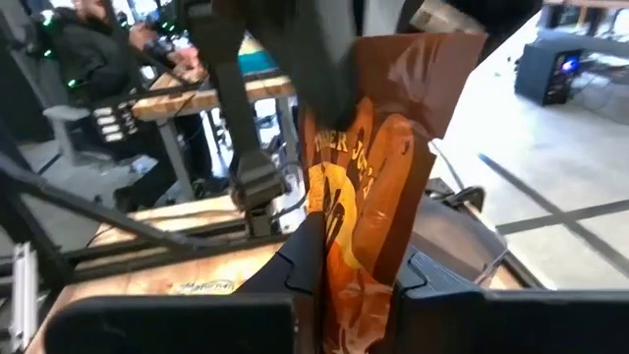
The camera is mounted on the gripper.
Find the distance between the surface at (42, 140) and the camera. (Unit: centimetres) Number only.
326.5

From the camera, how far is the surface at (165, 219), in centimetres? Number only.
69.2

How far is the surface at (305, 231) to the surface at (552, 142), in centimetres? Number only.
298.9

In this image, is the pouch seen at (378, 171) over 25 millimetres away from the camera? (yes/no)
Yes

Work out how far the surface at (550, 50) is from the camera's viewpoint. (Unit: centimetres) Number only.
284.5

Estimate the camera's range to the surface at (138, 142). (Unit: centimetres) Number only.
163.3

